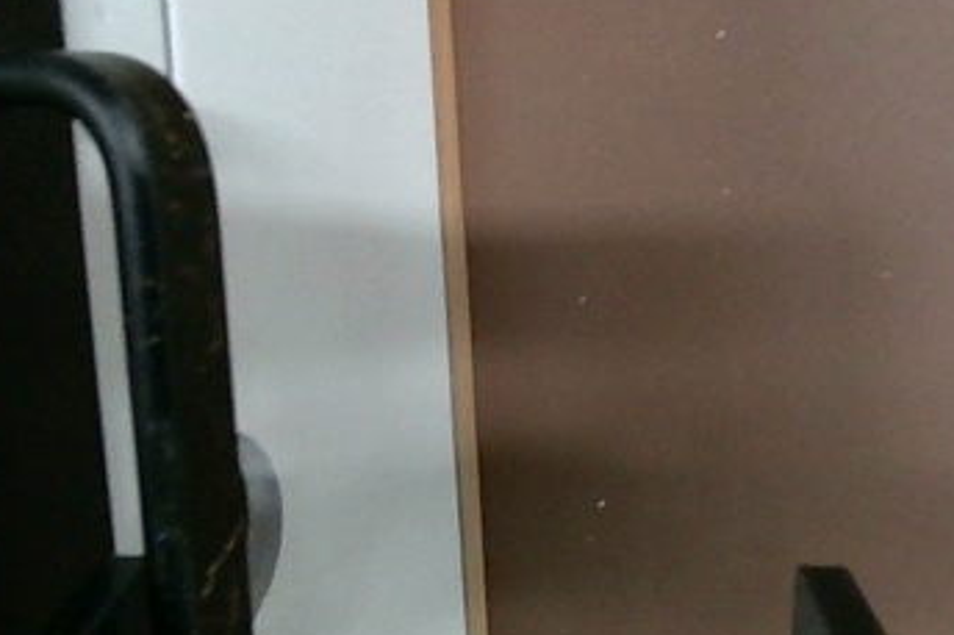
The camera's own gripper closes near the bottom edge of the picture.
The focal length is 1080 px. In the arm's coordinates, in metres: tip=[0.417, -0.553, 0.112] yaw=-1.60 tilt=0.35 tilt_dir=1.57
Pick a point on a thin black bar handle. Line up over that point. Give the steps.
Thin black bar handle: pixel (134, 112)
Going straight down, the gripper lands at: (667, 415)
Offset right in the image ≈ -0.025 m
Offset up in the image ≈ 0.079 m
Image right, in the arm's axes = (cos(yaw), sin(yaw)) = (cos(-1.60), sin(-1.60)) = (-0.029, -1.000)
Image up, in the arm's axes = (-sin(yaw), cos(yaw)) = (1.000, -0.029)
Move = offset right * image right + offset up * image up = -0.025 * (-0.029, -1.000) + 0.079 * (1.000, -0.029) = (0.080, 0.023) m
Goal = tip + move = (0.417, -0.553) + (0.080, 0.023) = (0.497, -0.530) m
Length of the move = sqrt(0.080^2 + 0.023^2) = 0.083 m
Lined up before moving (within 0.02 m)? 0.083 >= 0.02, so no
